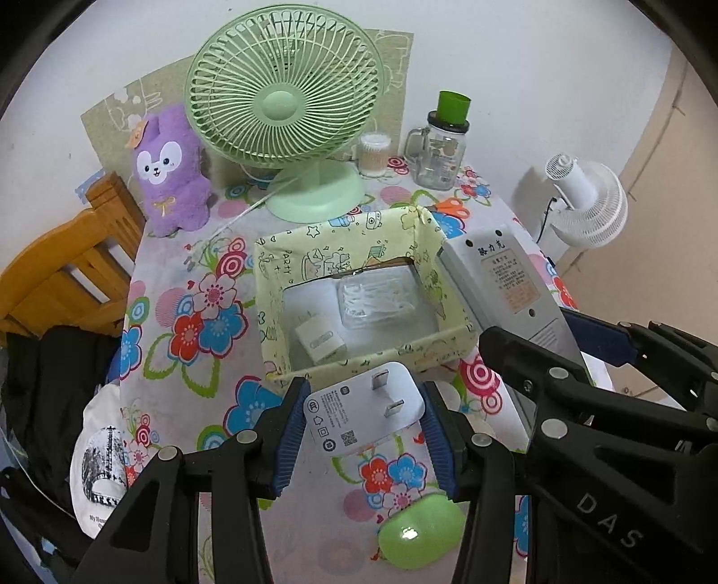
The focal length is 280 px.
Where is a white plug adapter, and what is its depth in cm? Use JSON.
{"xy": [361, 411], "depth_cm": 10.3}
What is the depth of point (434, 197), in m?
0.459
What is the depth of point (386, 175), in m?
0.484
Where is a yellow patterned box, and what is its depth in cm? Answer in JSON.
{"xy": [341, 252], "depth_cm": 31.0}
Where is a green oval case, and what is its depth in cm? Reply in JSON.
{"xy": [420, 533], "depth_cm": 21.4}
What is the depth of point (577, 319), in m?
0.111
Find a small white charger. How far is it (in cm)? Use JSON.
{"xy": [319, 339], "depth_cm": 28.4}
